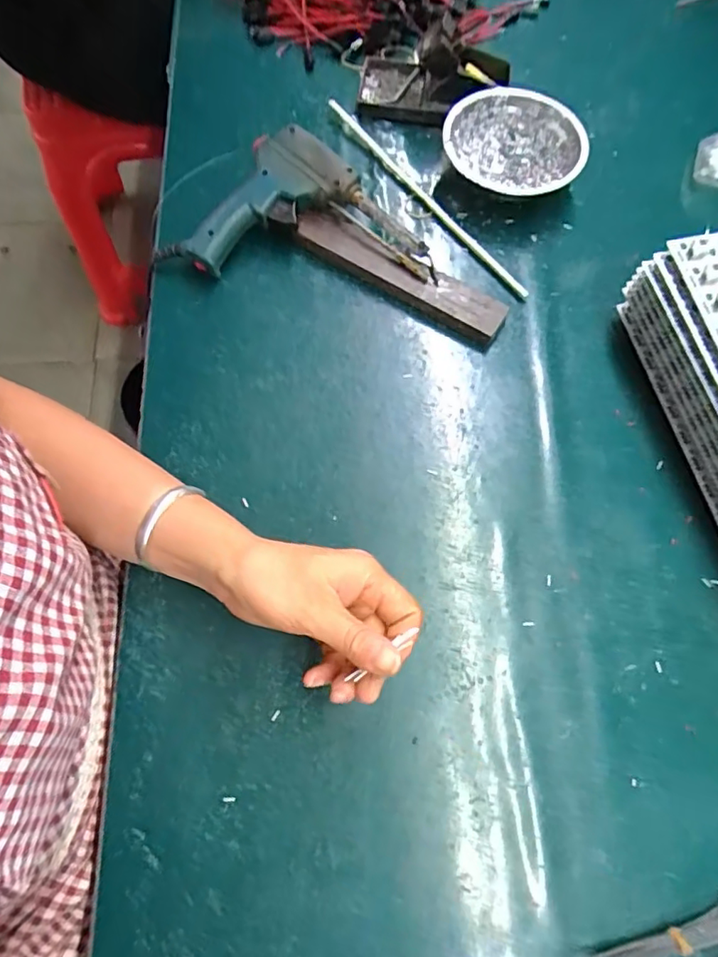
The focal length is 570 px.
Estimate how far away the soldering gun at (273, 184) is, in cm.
51.4
